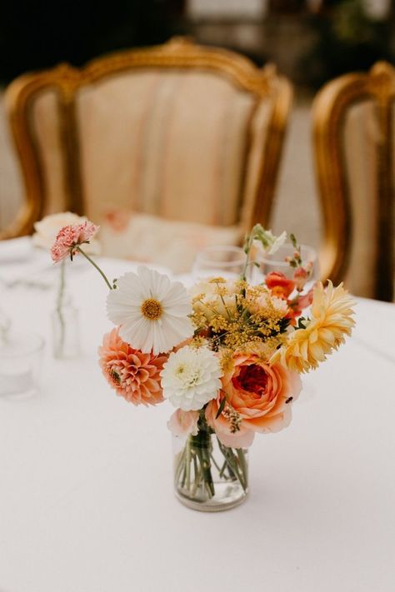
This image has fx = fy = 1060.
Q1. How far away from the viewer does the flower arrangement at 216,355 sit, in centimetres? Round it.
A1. 89 cm.

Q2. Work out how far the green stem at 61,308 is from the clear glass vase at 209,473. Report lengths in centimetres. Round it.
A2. 36 cm.

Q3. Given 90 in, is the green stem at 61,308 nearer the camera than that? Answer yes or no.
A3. Yes.

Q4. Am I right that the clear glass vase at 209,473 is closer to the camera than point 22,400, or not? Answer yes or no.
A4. Yes.

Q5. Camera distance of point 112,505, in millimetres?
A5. 1002 mm.

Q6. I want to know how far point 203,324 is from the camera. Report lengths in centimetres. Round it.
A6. 90 cm.

